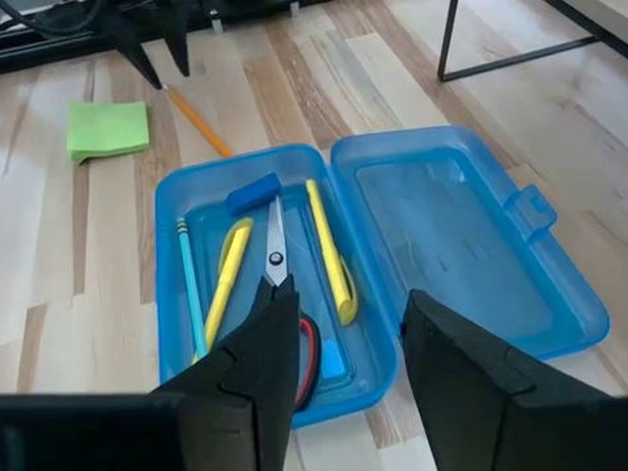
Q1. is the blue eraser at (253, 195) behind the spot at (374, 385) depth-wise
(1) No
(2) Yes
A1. 2

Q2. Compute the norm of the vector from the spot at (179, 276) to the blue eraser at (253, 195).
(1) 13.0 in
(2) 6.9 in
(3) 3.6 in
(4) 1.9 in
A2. 3

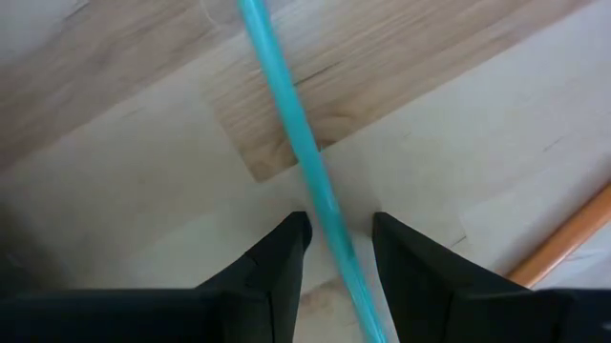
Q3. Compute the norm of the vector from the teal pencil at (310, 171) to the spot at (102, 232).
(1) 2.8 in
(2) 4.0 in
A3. 1

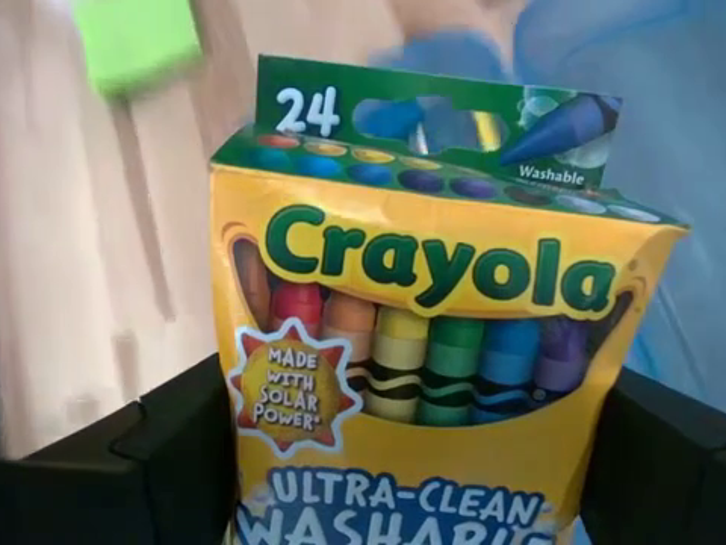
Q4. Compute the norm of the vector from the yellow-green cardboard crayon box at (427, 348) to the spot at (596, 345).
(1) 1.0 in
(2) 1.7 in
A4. 1

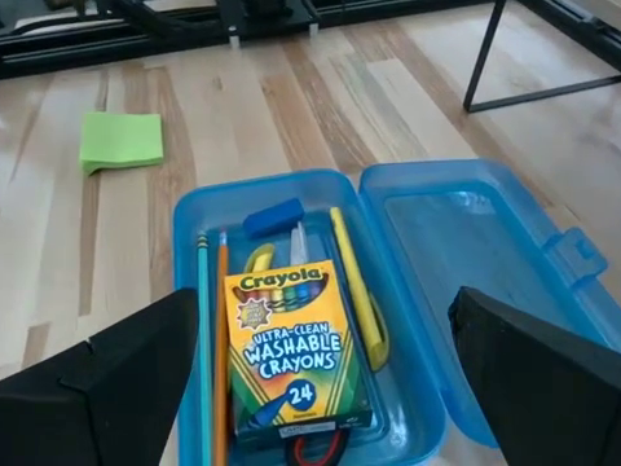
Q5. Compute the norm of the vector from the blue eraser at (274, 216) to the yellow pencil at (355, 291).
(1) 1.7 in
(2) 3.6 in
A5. 2

